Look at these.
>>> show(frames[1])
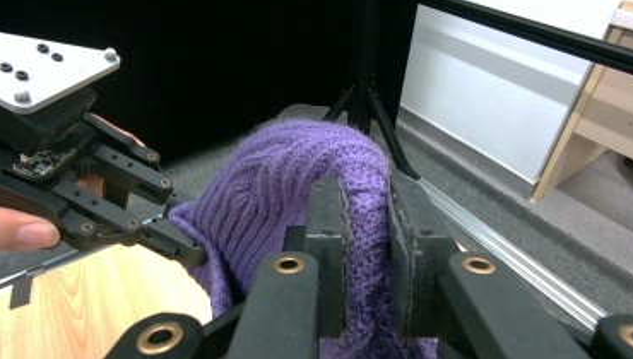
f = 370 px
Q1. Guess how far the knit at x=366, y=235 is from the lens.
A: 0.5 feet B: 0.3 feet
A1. B

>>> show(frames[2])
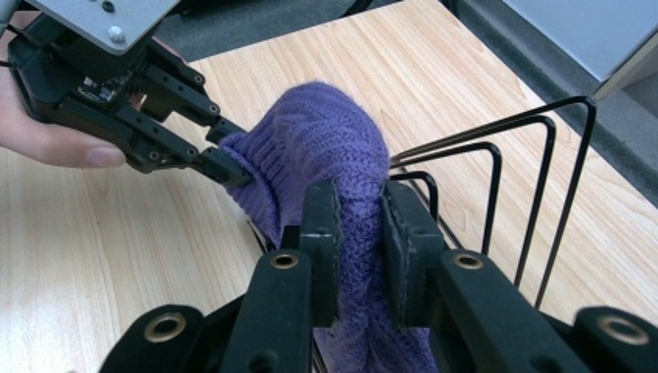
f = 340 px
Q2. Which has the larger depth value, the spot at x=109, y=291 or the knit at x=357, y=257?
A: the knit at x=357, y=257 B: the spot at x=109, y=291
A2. B

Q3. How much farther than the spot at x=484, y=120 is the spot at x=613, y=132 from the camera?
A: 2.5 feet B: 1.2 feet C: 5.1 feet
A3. A

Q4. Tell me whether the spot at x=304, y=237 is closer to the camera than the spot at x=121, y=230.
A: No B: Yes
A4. B

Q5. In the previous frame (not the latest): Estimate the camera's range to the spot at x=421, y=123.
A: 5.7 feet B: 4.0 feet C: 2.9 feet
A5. A

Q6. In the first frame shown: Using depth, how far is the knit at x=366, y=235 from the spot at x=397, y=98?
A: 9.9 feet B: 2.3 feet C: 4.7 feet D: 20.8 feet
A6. C

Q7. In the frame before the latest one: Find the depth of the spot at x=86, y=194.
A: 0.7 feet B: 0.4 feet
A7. A

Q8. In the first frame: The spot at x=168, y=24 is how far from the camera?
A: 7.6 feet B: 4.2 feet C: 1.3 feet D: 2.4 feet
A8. B

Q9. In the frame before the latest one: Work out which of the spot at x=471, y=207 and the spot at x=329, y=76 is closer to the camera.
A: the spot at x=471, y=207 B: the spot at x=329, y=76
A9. A

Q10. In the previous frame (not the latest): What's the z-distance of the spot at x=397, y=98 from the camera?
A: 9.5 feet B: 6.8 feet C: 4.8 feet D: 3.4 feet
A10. C

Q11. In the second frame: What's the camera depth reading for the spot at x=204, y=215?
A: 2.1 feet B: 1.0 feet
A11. B

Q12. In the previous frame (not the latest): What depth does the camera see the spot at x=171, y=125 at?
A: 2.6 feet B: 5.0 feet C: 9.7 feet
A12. B

